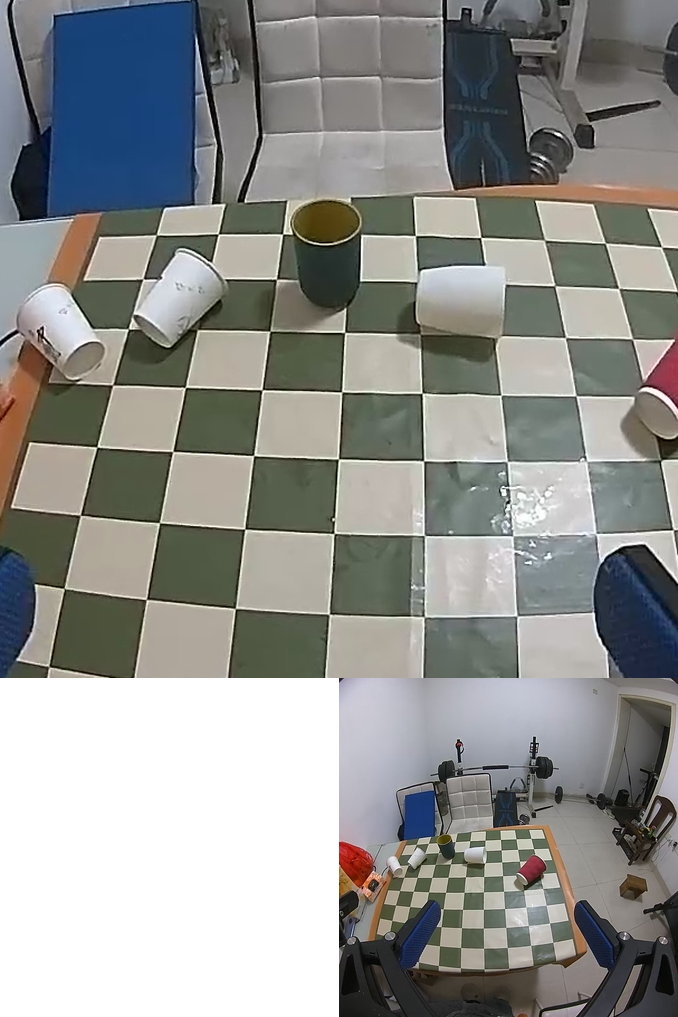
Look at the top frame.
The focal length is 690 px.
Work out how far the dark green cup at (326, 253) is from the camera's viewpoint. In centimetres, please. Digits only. 69.8
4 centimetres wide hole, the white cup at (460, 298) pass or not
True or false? False
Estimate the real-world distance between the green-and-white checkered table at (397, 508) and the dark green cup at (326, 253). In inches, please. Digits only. 10.5
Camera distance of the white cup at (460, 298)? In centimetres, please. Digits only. 67.8
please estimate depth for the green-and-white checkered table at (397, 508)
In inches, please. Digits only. 24.1
